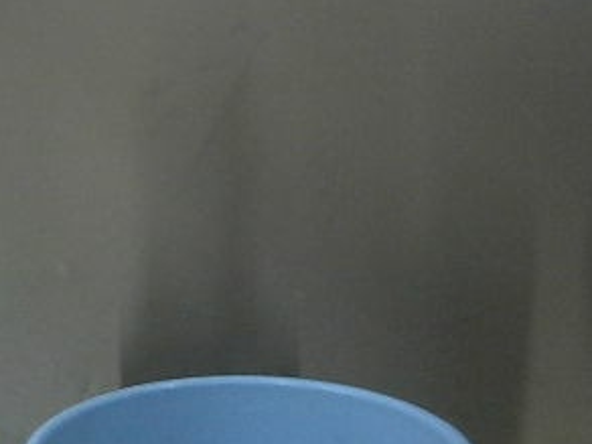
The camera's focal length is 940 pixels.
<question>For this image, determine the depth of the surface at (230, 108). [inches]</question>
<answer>7.9 in</answer>
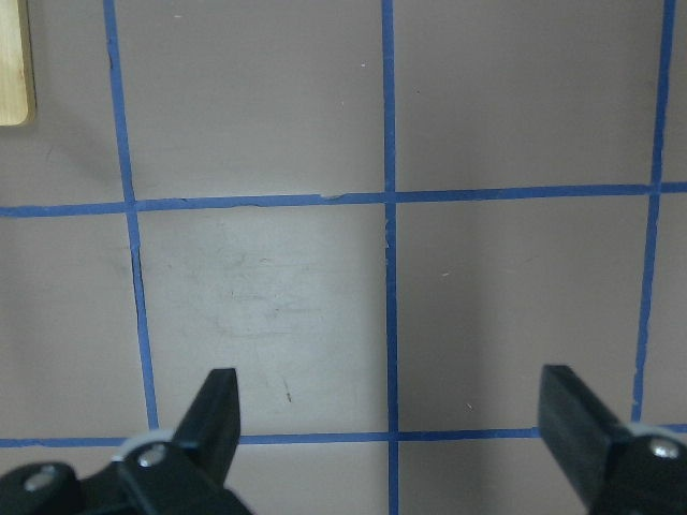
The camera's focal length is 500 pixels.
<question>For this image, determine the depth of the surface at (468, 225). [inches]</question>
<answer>18.2 in</answer>
